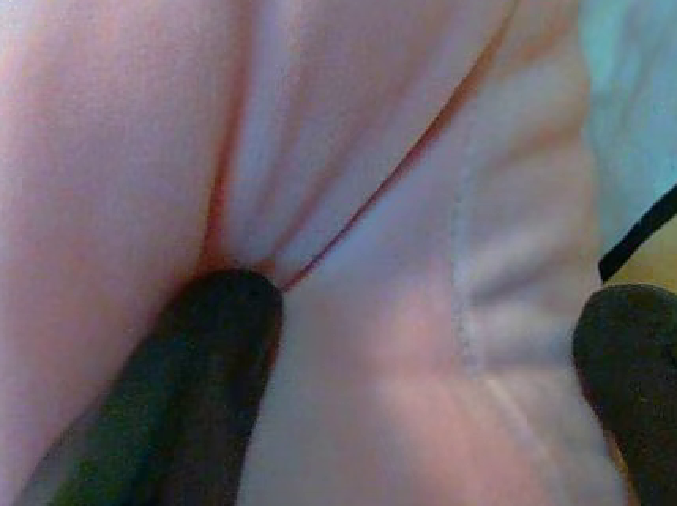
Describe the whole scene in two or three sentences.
Pale pink cloth with a stitched seam fills most of the view. Two dark, rounded gripper fingers reach in from the bottom left and the right side. A pale bluish area and a thin black strip are visible at the right edge.
From this vantage point, how far off is the pink fabric at 392,350? A rough figure will do.
It's roughly 0.10 m from the lens.
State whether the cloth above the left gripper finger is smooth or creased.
Creased
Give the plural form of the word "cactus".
Cacti or cactuses
Quick one: depth of point 627,338? A rough figure will do.
It's about 0.09 m away.
Would point 385,219 be more than 0.2 m from the camera in this shot? Reply YES or NO.
NO
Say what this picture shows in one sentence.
A close-up of pale pink fabric with a dark gripper finger pressing into it and another dark finger at the right edge.
